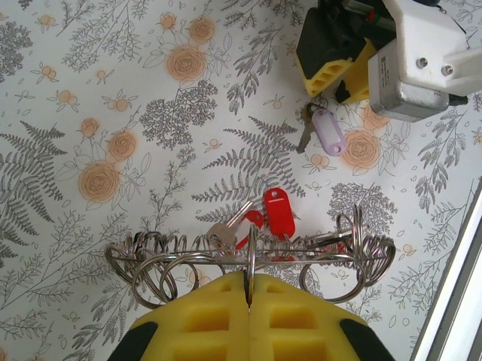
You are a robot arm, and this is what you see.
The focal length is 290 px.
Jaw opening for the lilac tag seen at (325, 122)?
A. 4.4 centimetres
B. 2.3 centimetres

B

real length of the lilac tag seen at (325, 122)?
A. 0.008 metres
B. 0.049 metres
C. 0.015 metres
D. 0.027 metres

B

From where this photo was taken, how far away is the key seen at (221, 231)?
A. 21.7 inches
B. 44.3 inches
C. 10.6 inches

C

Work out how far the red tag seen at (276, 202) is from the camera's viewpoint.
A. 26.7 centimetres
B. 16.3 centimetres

A

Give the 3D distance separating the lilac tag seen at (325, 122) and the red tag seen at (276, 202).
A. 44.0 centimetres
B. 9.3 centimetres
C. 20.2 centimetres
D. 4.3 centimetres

B

